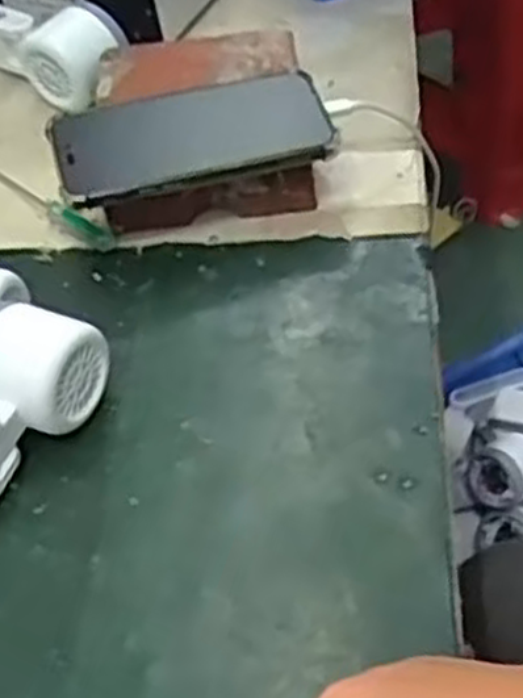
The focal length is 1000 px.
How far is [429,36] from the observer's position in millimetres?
1853

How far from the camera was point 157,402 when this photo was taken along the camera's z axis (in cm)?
53.2

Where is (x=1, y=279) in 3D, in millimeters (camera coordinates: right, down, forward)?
(-134, -36, 540)

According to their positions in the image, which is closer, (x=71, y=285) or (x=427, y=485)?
(x=427, y=485)

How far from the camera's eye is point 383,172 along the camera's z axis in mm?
640

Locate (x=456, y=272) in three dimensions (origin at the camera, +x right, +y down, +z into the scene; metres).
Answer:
(0.348, -0.136, 1.753)

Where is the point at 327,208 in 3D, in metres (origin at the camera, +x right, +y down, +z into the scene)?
(0.042, -0.088, 0.628)

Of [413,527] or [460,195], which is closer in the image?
[413,527]

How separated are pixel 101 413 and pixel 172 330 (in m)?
0.066

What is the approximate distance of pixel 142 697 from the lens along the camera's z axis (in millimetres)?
425

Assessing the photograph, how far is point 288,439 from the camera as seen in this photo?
20.09 inches

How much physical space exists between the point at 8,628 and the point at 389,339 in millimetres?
240

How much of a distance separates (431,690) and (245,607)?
0.157 meters

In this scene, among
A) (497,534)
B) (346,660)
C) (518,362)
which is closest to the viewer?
(346,660)

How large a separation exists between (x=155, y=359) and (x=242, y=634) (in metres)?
0.172

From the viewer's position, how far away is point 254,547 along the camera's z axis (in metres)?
0.469

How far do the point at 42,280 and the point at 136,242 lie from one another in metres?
0.059

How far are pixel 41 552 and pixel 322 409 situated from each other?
0.154 m

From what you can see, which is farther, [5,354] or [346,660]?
[5,354]

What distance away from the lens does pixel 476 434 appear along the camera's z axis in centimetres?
97.9

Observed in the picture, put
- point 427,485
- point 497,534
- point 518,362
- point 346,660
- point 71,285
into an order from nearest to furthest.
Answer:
point 346,660 < point 427,485 < point 71,285 < point 497,534 < point 518,362

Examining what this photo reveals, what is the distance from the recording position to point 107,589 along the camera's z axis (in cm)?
46.5

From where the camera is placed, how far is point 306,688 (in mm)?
420
